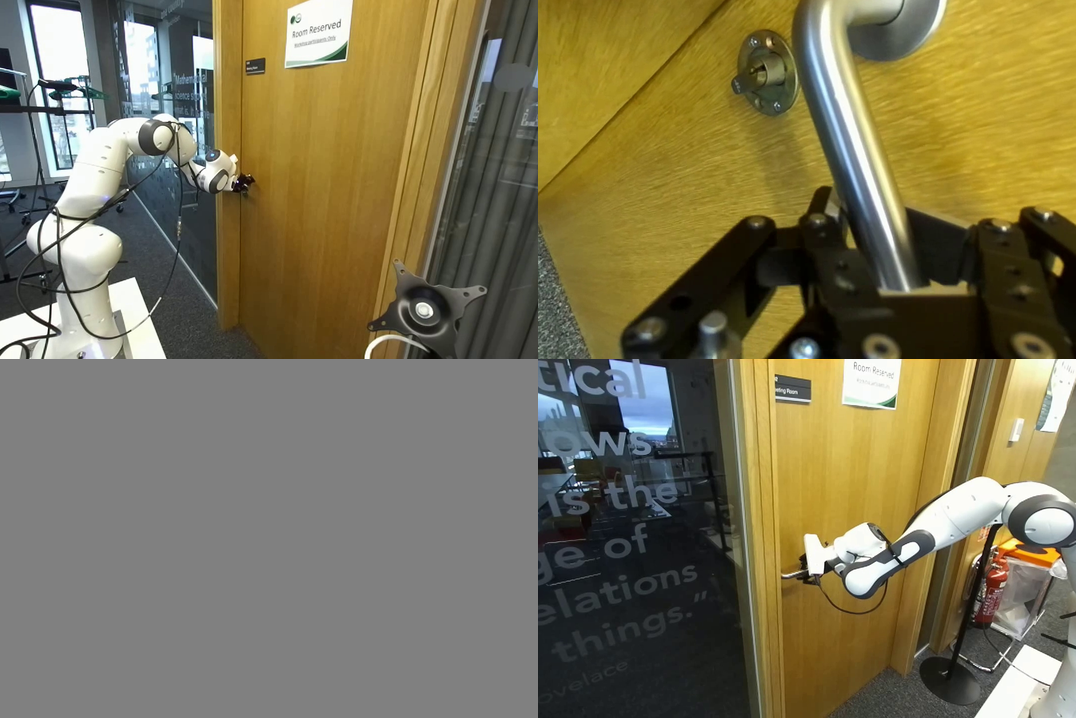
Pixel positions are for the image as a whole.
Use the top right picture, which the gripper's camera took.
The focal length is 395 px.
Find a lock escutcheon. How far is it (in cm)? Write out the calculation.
Position in the image: (783, 95)
Edge pixels: (758, 110), (778, 34)
Size in pixels = √((778 − 758)² + (110 − 34)²) = 79 px
True size ≈ 4.6 cm
Distance from the camera = focal length × true size ÷ size in pixels = 395 × 4.6 ÷ 79 = 23.0 cm
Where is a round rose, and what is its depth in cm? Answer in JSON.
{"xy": [919, 18], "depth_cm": 14.9}
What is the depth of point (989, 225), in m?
0.120
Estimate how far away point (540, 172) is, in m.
0.561
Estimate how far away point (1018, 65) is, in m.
0.134
